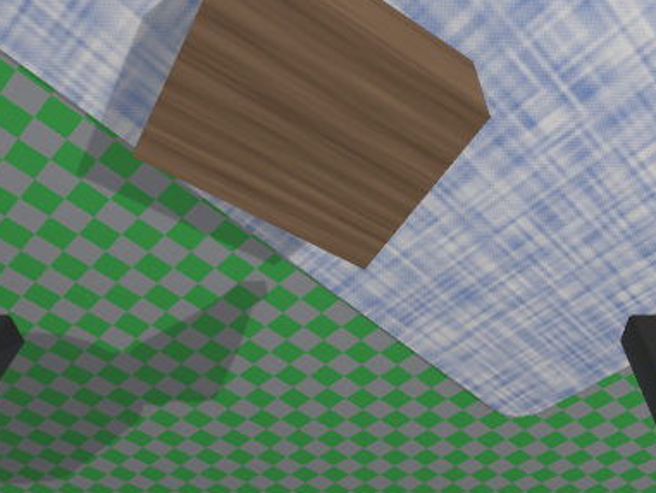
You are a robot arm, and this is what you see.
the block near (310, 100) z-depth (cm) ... 14.4
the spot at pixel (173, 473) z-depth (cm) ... 34.2
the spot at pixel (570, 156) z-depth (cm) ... 19.0
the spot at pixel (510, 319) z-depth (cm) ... 24.3
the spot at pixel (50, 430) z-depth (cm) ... 32.4
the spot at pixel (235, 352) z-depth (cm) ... 27.5
